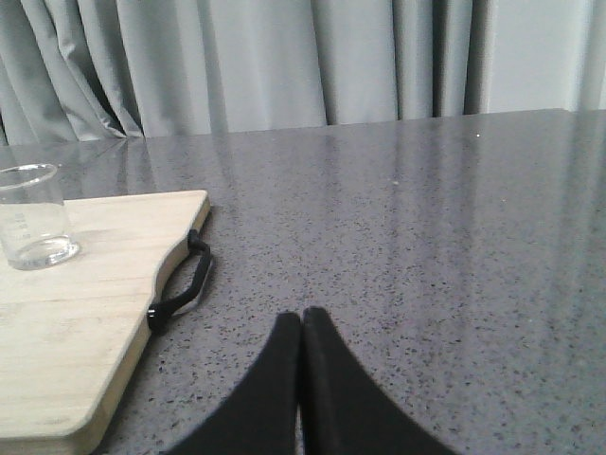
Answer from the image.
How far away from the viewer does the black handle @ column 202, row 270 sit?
30.9cm.
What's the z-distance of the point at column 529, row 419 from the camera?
19.6cm.
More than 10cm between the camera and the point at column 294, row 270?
Yep.
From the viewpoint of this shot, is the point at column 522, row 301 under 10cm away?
Nope.
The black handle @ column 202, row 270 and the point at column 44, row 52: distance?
56.9cm.
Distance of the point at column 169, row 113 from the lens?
73.9cm.
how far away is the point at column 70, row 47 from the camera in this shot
67.0cm.
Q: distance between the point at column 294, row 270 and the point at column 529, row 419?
16.9cm.
